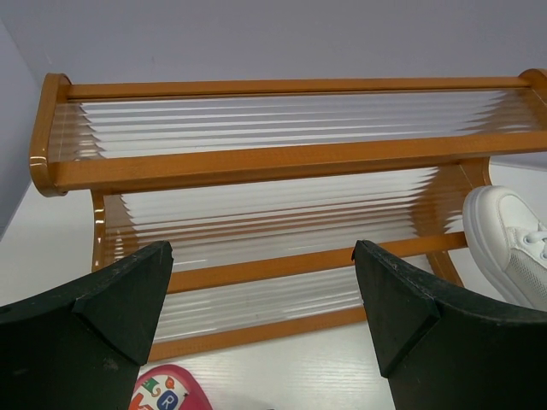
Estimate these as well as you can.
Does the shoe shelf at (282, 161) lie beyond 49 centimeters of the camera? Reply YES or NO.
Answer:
NO.
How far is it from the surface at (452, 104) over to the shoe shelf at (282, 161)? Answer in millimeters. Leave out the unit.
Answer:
206
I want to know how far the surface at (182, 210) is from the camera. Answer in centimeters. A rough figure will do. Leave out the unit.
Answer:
55
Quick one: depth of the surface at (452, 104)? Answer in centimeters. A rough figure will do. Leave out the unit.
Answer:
34
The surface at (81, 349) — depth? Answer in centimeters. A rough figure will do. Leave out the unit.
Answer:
8
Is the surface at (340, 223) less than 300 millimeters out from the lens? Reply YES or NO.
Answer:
NO.
